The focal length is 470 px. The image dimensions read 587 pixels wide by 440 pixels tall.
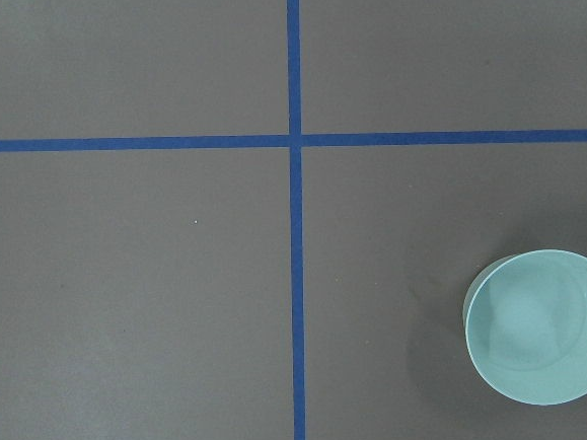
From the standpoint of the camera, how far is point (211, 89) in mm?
394

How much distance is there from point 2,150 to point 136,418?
10.45 inches

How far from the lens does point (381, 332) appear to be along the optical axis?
408 mm

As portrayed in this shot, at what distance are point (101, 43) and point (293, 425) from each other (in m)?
0.370

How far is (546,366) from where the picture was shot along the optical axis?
0.395 meters

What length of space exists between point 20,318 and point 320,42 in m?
0.359

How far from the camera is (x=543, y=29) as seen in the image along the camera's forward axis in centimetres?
37.5

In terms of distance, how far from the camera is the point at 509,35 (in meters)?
0.377

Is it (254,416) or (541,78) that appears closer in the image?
(541,78)

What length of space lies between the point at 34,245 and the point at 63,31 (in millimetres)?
186

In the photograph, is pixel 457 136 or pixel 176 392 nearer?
pixel 457 136

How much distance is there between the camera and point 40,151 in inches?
16.00

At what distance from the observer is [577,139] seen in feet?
1.255

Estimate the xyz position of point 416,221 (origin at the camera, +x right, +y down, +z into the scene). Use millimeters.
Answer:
(103, 1, 396)

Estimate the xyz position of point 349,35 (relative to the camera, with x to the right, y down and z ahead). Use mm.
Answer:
(45, -150, 383)

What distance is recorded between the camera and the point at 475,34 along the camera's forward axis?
0.378 m

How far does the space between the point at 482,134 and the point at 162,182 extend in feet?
0.887

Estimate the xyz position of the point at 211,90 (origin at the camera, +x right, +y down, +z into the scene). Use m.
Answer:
(-0.069, -0.108, 0.394)

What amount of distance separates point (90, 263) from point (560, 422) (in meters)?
0.434

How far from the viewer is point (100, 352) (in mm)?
423
